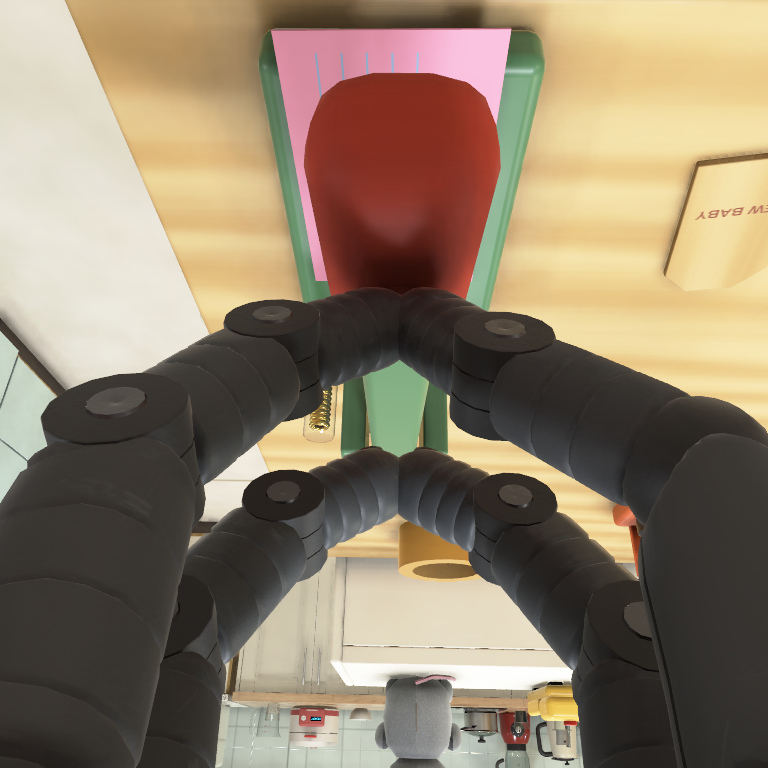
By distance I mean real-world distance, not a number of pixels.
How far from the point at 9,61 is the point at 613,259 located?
1289 millimetres

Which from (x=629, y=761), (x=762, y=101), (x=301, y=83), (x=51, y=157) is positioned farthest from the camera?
(x=51, y=157)

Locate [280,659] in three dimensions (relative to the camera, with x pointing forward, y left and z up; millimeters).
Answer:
(3273, 522, -1390)

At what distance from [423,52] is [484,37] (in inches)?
0.78

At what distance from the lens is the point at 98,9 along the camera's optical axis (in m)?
0.226

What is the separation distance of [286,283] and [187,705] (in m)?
0.291

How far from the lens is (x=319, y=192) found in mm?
108

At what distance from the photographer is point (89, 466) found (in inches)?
2.69

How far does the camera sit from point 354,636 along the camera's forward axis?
0.854 meters

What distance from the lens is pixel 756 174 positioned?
0.279 m

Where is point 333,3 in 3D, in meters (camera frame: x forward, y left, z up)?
(0.223, 0.017, 0.131)

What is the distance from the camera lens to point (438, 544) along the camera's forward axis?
69.9 centimetres

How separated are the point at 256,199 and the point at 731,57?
7.91 inches

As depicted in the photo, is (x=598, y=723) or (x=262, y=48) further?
(x=262, y=48)

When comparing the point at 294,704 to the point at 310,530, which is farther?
the point at 294,704

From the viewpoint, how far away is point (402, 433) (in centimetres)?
27.4

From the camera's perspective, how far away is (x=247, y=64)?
0.243 m

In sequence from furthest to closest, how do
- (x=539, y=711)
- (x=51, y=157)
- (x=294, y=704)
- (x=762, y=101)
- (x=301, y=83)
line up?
(x=294, y=704) > (x=51, y=157) > (x=539, y=711) > (x=762, y=101) > (x=301, y=83)

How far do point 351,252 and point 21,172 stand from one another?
5.213ft

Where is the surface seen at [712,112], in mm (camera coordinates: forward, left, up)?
(257, -130, 108)

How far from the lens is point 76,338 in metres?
2.013

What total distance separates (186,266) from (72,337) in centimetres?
187.1

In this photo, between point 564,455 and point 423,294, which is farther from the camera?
point 423,294
